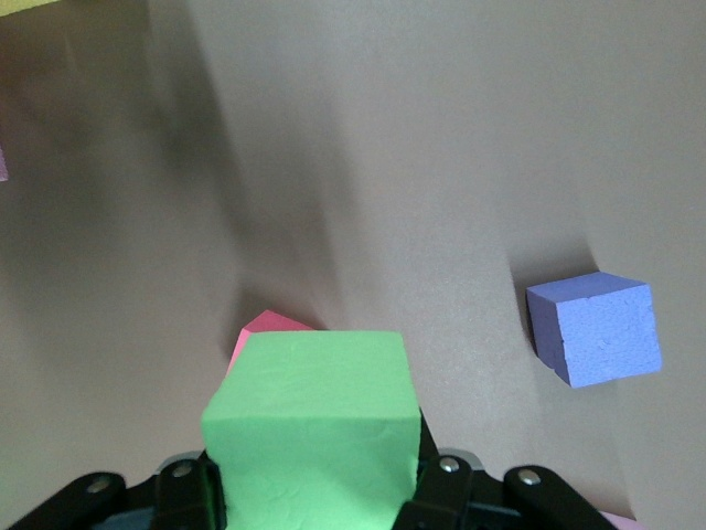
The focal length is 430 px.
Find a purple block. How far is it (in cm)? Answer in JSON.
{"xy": [596, 328], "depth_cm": 27.0}
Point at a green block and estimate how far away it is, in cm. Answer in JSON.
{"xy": [314, 425], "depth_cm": 11.2}
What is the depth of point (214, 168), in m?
0.331
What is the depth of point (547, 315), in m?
0.291
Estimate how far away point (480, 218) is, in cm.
32.5
